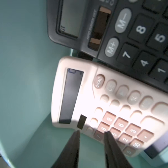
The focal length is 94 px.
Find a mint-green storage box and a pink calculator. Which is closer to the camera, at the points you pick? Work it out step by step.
Mint-green storage box: at (6, 72), depth ~ 7.7 cm
Pink calculator: at (122, 109), depth ~ 11.4 cm
Depths: 7.7 < 11.4
Closer: mint-green storage box
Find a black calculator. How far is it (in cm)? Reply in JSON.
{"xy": [166, 43], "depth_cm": 7.6}
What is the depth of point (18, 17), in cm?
7.0
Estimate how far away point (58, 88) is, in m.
0.116
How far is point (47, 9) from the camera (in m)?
0.080
